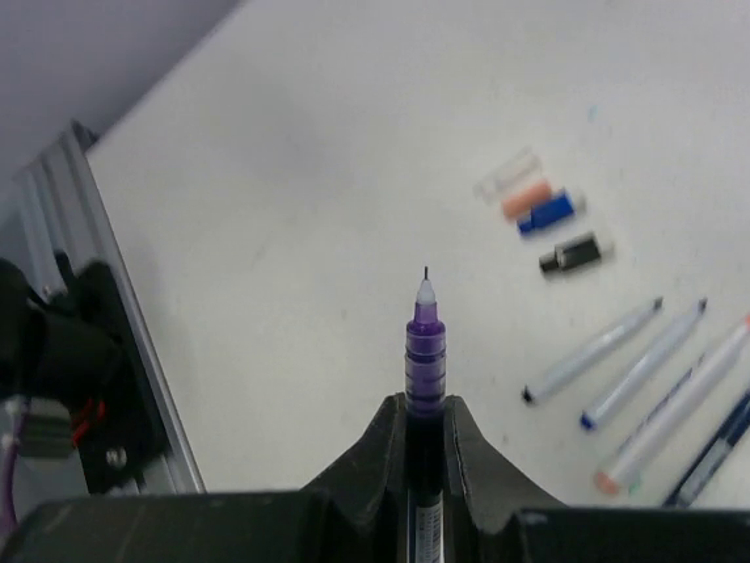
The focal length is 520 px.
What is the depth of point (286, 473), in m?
0.323
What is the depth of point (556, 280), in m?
0.293
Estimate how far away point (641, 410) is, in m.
0.256
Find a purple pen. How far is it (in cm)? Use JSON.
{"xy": [425, 361], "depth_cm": 11.7}
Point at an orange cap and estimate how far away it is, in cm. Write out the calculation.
Position in the image: (529, 197)
Edge pixels: (503, 215), (548, 183)
Size in pixels = √((548 - 503)² + (215 - 183)²) = 55 px
Physical size ≈ 3.3 cm
Distance = focal length × physical size / size in pixels = 520 × 3.3 / 55 = 31.2 cm
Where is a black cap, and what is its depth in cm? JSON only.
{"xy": [574, 252], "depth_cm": 28.5}
